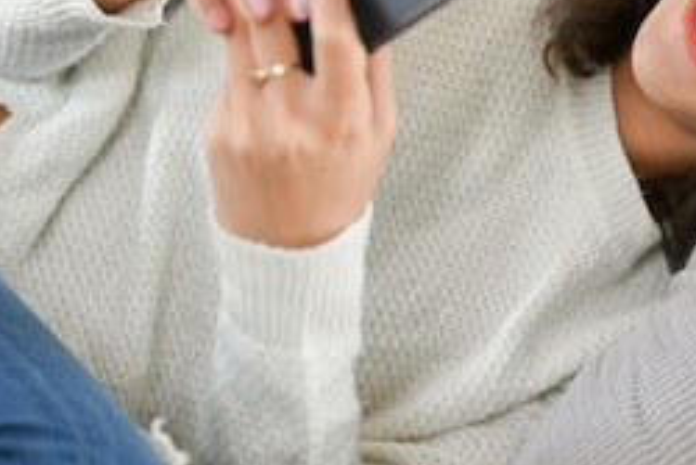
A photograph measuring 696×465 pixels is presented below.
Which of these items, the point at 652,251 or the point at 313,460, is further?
the point at 652,251

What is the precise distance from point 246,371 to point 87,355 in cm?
23

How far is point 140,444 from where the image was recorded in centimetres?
111

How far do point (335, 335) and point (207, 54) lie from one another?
356mm

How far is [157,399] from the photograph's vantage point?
138 centimetres

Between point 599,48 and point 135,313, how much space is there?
0.40 metres

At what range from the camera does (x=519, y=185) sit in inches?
58.3

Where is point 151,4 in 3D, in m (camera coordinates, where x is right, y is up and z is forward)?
(-0.14, 0.16, 1.43)

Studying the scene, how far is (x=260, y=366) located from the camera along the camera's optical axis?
3.85 feet

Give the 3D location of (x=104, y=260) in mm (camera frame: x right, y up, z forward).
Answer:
(-168, -19, 1416)

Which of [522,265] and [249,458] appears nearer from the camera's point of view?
[249,458]

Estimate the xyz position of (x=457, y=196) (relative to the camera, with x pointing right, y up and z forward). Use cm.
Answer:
(8, 3, 147)

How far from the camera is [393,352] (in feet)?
4.62

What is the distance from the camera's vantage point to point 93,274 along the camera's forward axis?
4.63 ft

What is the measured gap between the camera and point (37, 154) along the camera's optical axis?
1.45 m

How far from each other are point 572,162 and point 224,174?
0.45m

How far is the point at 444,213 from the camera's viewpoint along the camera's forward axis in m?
1.46

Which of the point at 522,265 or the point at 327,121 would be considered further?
the point at 522,265

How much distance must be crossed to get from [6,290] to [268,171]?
22cm

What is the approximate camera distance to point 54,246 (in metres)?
1.43

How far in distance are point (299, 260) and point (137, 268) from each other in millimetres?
296
